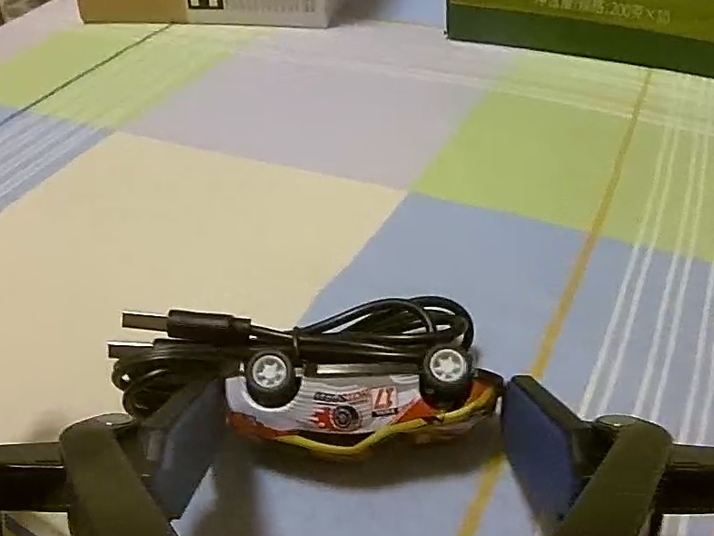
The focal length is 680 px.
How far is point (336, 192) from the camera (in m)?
0.25
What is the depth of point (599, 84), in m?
0.32
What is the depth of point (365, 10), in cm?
41.1
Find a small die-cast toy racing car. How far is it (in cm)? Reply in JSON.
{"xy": [356, 378], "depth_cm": 13.2}
